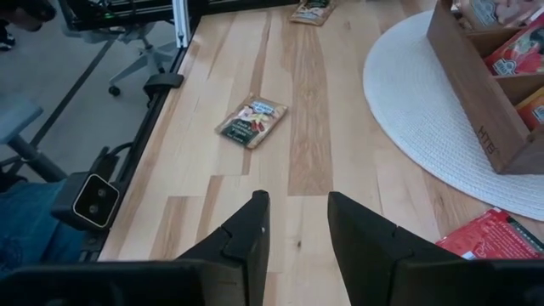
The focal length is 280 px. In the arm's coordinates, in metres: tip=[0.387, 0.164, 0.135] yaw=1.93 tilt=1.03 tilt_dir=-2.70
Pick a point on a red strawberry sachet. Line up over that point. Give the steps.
Red strawberry sachet: at (516, 59)
Where the gripper would land: (309, 287)
Offset right in the image ≈ 0.233 m
Offset up in the image ≈ 0.202 m
Image right, in the arm's axes = (cos(yaw), sin(yaw)) = (cos(1.93), sin(1.93)) = (-0.352, 0.936)
Image up, in the arm's axes = (-sin(yaw), cos(yaw)) = (-0.936, -0.352)
Move = offset right * image right + offset up * image up = 0.233 * (-0.352, 0.936) + 0.202 * (-0.936, -0.352) = (-0.271, 0.147) m
Goal = tip + move = (0.387, 0.164) + (-0.271, 0.147) = (0.116, 0.311) m
Distance to move = sqrt((-0.271)^2 + 0.147^2) = 0.308 m
Lined up before the move (within 0.02 m)? 0.308 >= 0.02, so no
